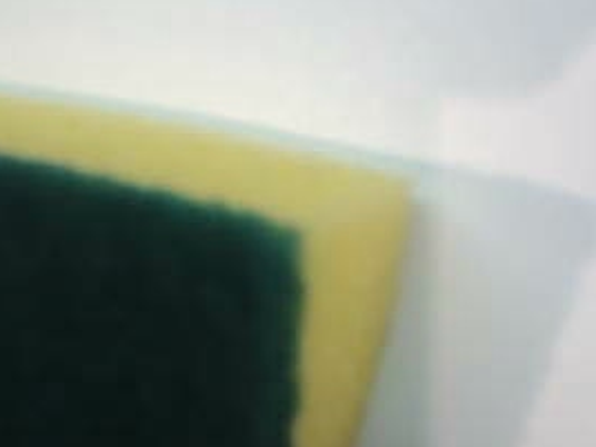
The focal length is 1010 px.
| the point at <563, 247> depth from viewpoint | 9.0 cm |
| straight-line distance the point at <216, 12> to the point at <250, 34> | 0.4 cm |
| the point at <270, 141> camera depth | 10.0 cm |
